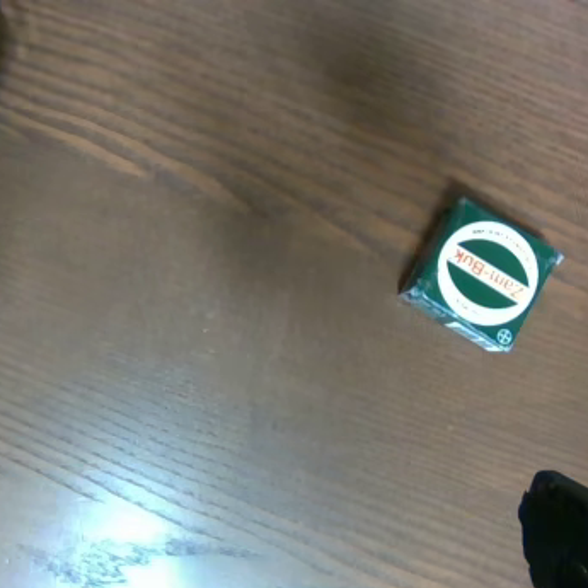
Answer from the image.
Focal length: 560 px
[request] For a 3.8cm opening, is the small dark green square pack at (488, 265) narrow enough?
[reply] No
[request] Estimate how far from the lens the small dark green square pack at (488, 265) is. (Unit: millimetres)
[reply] 298mm
